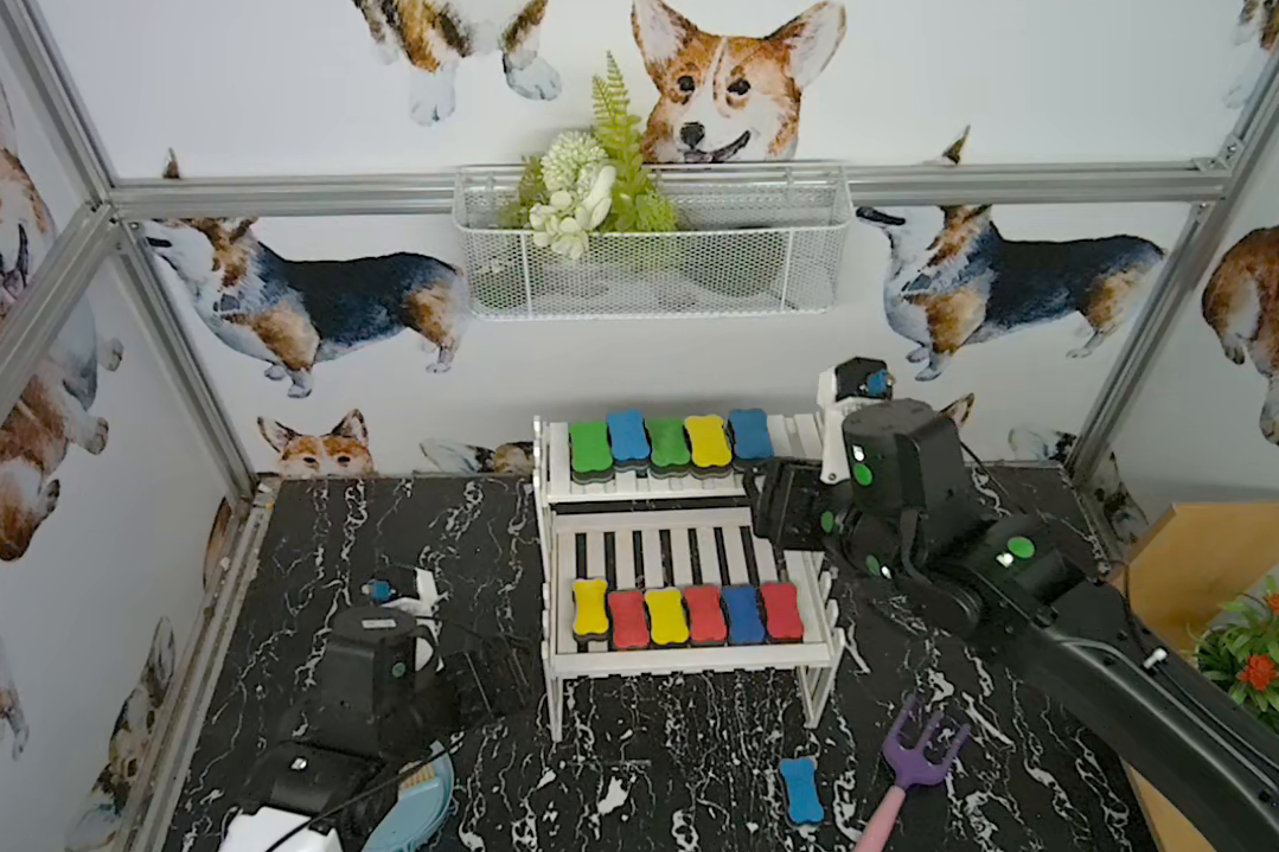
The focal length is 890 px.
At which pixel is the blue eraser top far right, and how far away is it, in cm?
(804, 805), 92.0 cm
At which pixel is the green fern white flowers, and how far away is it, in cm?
(576, 180), 81.5 cm
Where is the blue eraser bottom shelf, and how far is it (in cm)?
(744, 625), 89.6 cm
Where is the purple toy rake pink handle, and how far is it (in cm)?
(927, 760), 95.9 cm
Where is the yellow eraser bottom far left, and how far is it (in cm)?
(589, 595), 92.3 cm
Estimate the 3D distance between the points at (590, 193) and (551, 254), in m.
0.079
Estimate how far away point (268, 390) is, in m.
1.156
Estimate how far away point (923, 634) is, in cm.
106.8
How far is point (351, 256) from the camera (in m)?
1.013
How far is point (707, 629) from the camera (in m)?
0.891
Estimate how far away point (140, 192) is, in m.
0.931
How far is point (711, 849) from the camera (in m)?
0.901
